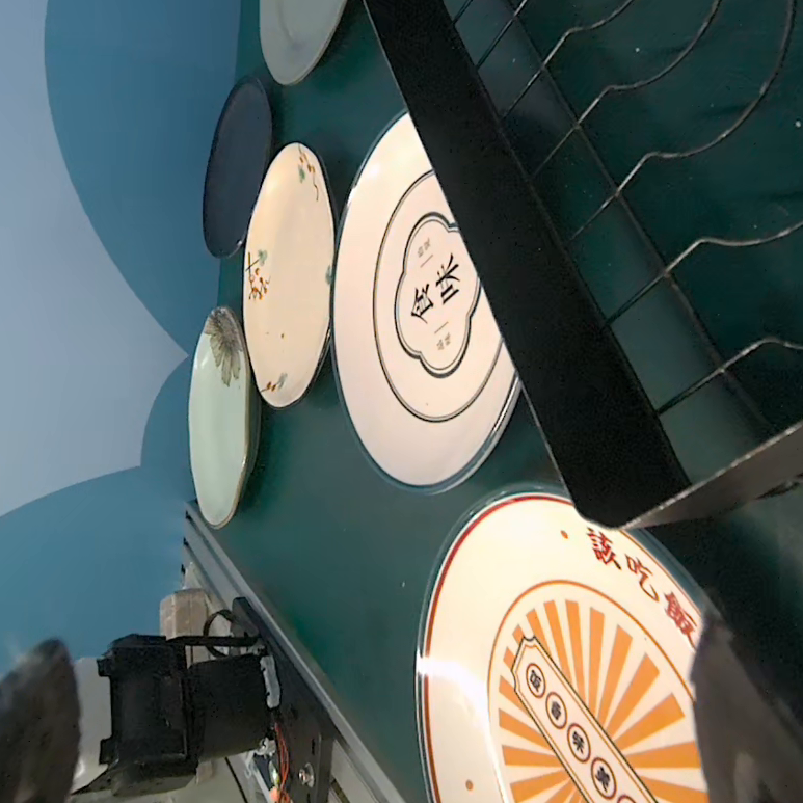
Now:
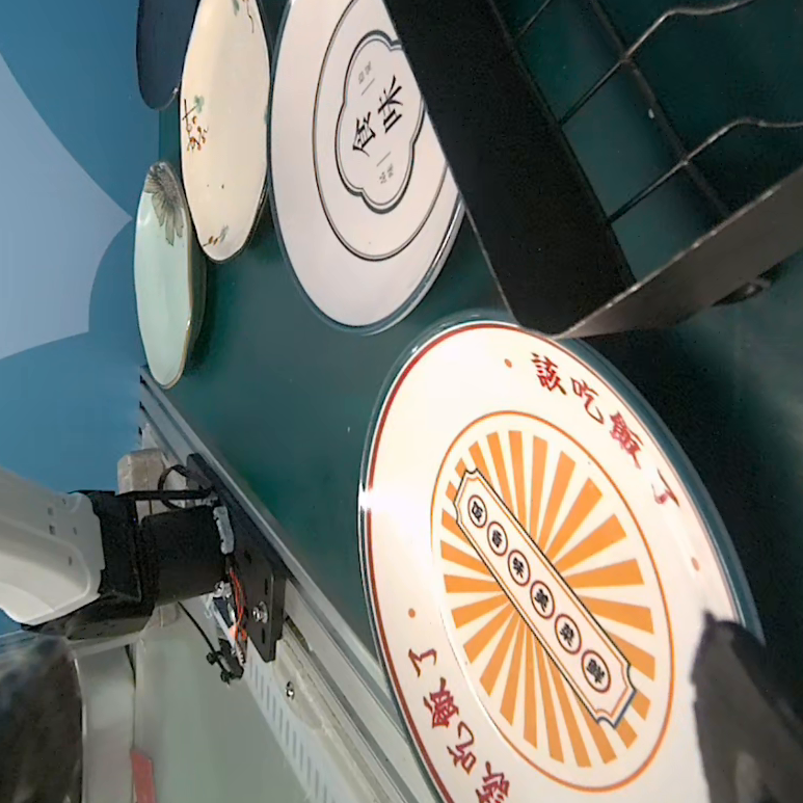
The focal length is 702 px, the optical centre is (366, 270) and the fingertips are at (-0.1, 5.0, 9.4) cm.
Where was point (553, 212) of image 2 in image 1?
[612, 410]
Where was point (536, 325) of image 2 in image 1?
[600, 515]
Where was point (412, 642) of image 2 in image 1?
out of view
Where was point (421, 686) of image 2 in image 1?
out of view
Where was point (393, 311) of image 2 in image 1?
[451, 474]
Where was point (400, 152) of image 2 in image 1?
[457, 323]
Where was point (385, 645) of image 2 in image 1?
out of view
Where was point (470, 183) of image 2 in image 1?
[532, 373]
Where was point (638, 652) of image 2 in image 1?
out of view
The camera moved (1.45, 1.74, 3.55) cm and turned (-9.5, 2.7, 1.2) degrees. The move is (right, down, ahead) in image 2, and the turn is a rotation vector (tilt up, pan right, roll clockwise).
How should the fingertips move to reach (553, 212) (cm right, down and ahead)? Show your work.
In image 1: (612, 410)
Lens distortion: small, but non-square pixels can throw off triangulation
Estimated depth ≈ 20.7 cm
Right of the camera = (x - centre x) · depth / focal length = (553 - 366) · 20.7 / 702 = 5.5 cm
Down from the camera = (y - centre y) · depth / focal length = (212 - 270) · 20.7 / 702 = -1.7 cm
From the fingertips = (right, down, depth) - fingertips = (5.5, -1.7, 20.7) - (-0.1, 5.0, 9.4) = (5.6, -6.7, 11.3) cm
Would the fingertips close on that exact spot? no
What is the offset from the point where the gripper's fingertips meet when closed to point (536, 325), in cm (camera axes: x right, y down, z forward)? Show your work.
In image 1: (600, 515)
Lens distortion: small, but non-square pixels can throw off triangulation
Estimated depth ≈ 17.8 cm
Right of the camera = (x - centre x) · depth / focal length = (536 - 366) · 17.8 / 702 = 4.3 cm
Down from the camera = (y - centre y) · depth / focal length = (325 - 270) · 17.8 / 702 = 1.4 cm
From the fingertips = (right, down, depth) - fingertips = (4.3, 1.4, 17.8) - (-0.1, 5.0, 9.4) = (4.4, -3.6, 8.4) cm
Would the fingertips close on that exact spot? no
